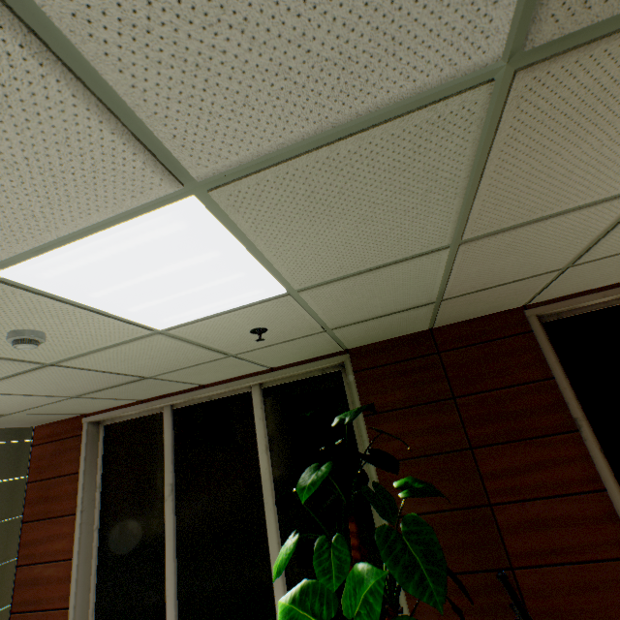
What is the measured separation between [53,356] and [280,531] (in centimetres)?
299

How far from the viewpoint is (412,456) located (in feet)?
10.7

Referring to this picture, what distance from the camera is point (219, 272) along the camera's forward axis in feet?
5.22

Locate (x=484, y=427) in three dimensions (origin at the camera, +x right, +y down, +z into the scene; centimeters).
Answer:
(178, 120, 316)

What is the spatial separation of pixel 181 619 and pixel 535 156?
5346mm

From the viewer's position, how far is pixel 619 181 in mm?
1488

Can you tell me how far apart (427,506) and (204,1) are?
3833mm

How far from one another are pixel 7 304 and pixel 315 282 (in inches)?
61.5

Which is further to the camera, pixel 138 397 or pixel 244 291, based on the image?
pixel 138 397

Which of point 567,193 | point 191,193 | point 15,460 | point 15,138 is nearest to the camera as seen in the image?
point 15,138

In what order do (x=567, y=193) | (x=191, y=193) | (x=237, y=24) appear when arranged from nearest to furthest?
(x=237, y=24) < (x=191, y=193) < (x=567, y=193)

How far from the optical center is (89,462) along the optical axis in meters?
4.39

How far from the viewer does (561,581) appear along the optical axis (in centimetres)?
267

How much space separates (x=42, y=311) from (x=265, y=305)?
1.20 metres

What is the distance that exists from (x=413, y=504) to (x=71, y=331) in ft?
11.0

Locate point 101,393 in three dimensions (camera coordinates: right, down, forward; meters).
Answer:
(-2.41, 0.97, 3.58)

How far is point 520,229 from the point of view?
1.75 meters

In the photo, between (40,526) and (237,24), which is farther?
(40,526)

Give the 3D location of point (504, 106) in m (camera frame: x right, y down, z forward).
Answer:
(0.62, -0.65, 0.99)

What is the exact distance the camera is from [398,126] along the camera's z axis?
98 cm

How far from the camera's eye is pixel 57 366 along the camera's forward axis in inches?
96.9

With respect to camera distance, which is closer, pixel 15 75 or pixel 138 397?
pixel 15 75

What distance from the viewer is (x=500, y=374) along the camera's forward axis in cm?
326
